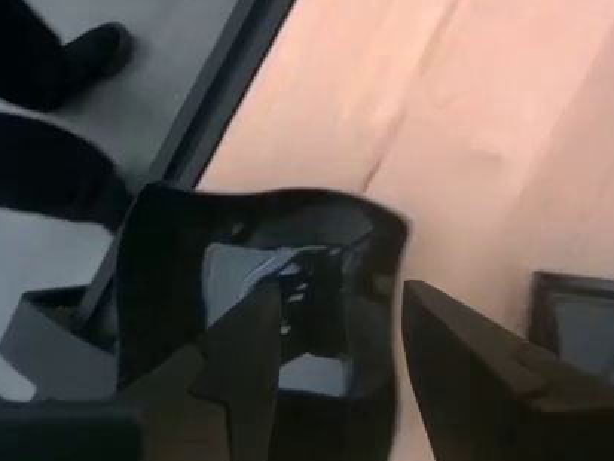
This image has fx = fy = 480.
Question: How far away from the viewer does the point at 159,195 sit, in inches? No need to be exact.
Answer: 6 in

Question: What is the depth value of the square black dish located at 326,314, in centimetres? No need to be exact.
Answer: 15 cm

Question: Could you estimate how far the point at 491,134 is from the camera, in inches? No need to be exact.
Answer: 6 in

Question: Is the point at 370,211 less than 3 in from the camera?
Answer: nope

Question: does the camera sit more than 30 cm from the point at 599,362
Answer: nope

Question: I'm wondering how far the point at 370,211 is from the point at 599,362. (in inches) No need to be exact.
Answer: 3 in

